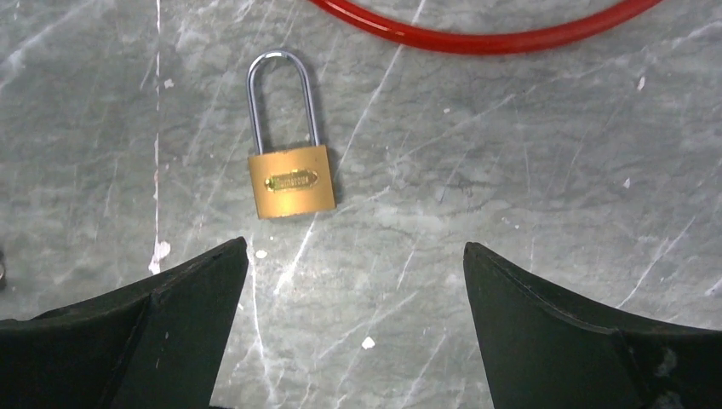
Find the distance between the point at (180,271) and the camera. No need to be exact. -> 0.11 m.
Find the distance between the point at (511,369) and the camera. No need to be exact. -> 0.10 m.
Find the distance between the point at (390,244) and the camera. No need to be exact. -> 0.27 m.
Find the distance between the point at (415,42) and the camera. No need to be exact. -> 0.25 m.
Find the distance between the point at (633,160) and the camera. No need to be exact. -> 0.25 m.
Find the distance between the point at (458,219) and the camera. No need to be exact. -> 0.27 m.
